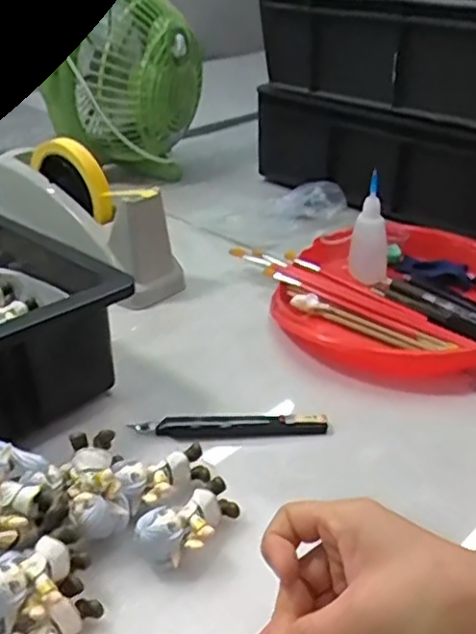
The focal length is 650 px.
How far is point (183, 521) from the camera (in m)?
0.361
